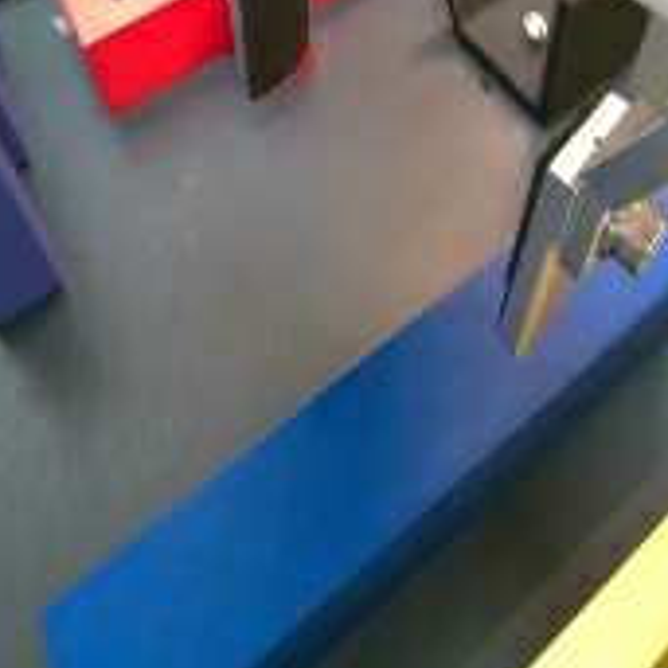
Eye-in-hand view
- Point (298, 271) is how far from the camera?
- ~0.235 m.
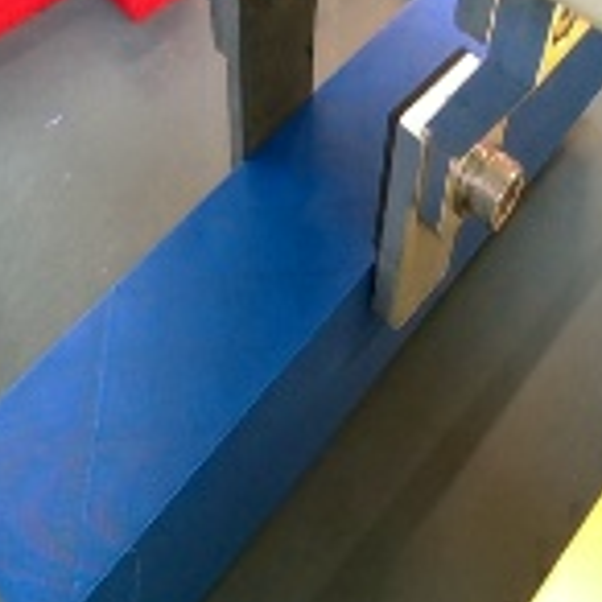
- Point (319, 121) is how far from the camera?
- ~0.173 m.
